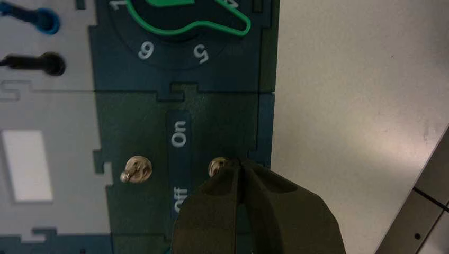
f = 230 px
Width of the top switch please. about 1.7 centimetres
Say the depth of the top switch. about 14.5 centimetres
